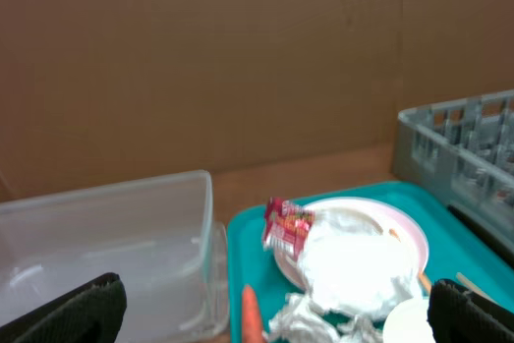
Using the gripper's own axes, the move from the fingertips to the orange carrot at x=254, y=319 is 0.9 inches left, 7.7 inches down and 6.0 inches forward.
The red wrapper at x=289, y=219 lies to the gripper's right.
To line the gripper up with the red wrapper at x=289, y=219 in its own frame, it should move 0.5 inches right and 5.4 inches down.
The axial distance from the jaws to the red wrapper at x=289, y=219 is 9.7 inches.
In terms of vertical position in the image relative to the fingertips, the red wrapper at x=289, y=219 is further up.
